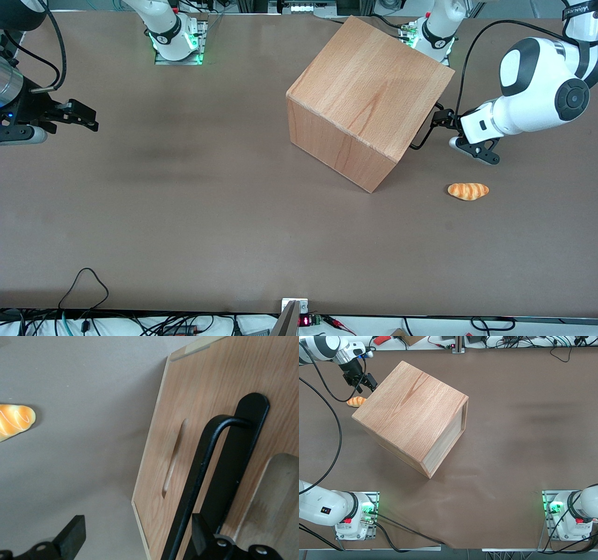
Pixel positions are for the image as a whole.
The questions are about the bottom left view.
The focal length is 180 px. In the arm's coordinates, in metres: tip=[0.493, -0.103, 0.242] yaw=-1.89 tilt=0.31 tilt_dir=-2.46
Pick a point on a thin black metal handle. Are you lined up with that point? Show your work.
Thin black metal handle: at (200, 476)
Going straight down, the gripper lands at: (114, 440)
Offset right in the image: about 0.045 m
Offset up in the image: about 0.039 m, after correcting for the viewing angle (in raw pixels, the point is below the landing spot)
Image right, in the arm's axes = (cos(yaw), sin(yaw)) = (cos(-1.89), sin(-1.89)) = (-0.314, -0.949)
Image up, in the arm's axes = (-sin(yaw), cos(yaw)) = (0.949, -0.314)
Move = offset right * image right + offset up * image up = 0.045 * (-0.314, -0.949) + 0.039 * (0.949, -0.314) = (0.023, -0.055) m
Goal = tip + move = (0.493, -0.103) + (0.023, -0.055) = (0.516, -0.158) m
Distance to move = sqrt(0.023^2 + (-0.055)^2) = 0.060 m
Lined up (within 0.02 m)? 0.060 >= 0.02, so no
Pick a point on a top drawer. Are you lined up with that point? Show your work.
Top drawer: at (219, 406)
Going straight down, the gripper lands at: (114, 440)
Offset right in the image: about 0.093 m
Offset up in the image: about 0.085 m
Image right, in the arm's axes = (cos(yaw), sin(yaw)) = (cos(-1.89), sin(-1.89)) = (-0.314, -0.949)
Image up, in the arm's axes = (-sin(yaw), cos(yaw)) = (0.949, -0.314)
Move = offset right * image right + offset up * image up = 0.093 * (-0.314, -0.949) + 0.085 * (0.949, -0.314) = (0.051, -0.115) m
Goal = tip + move = (0.493, -0.103) + (0.051, -0.115) = (0.544, -0.218) m
Distance to move = sqrt(0.051^2 + (-0.115)^2) = 0.126 m
Lined up (within 0.02 m)? 0.126 >= 0.02, so no
